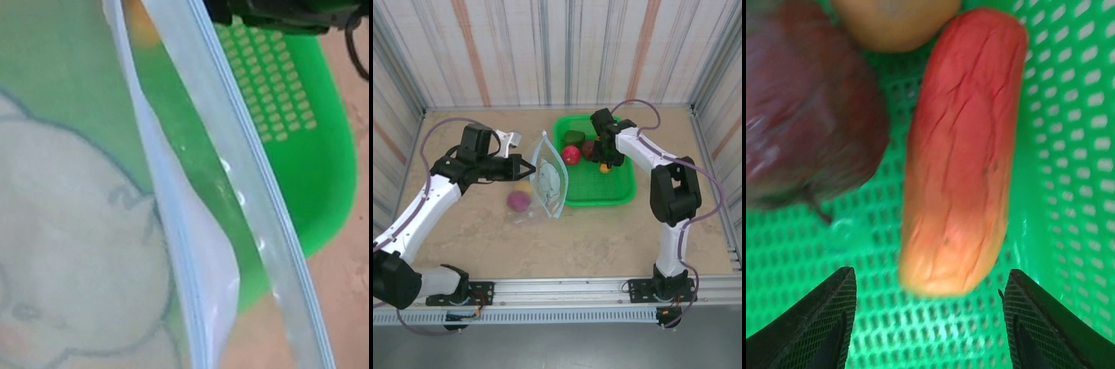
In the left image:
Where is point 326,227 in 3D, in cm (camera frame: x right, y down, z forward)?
(9.0, 2.7, 36.9)

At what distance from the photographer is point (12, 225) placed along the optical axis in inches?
11.35

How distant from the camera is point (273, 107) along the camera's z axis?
16.76 inches

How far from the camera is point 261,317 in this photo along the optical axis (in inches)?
17.60

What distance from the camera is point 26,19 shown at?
0.993 ft

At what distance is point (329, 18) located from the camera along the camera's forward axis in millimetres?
293

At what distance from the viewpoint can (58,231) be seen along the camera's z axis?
29.5 cm

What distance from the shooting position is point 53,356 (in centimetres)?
30.3

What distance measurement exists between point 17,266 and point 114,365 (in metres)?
0.077

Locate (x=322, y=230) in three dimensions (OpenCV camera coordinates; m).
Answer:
(0.087, 0.029, 0.366)

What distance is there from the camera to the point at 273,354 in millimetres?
446

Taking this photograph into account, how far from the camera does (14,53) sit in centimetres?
29.8

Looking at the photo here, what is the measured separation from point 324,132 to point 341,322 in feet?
0.632

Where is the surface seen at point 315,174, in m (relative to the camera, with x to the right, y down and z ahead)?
(0.091, -0.006, 0.407)
